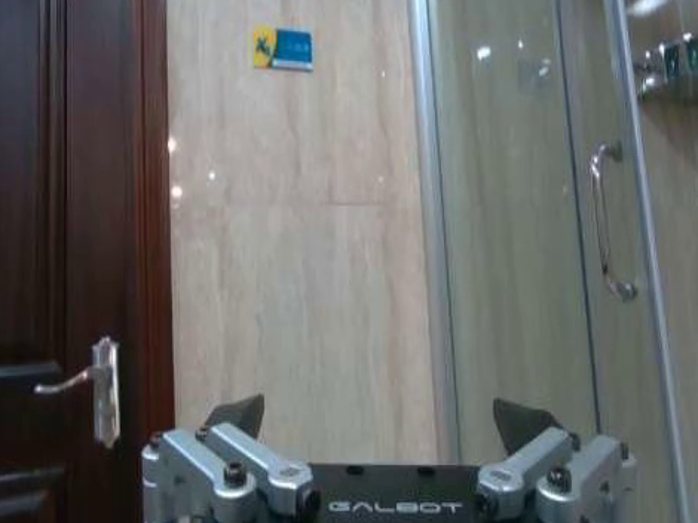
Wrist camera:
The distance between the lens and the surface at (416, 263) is 995mm.
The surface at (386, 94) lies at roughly 1013mm from the camera.
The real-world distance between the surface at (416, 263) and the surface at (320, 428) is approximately 313mm.
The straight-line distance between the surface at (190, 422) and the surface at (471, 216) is 585mm.
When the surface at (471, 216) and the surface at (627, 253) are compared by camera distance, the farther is the surface at (471, 216).
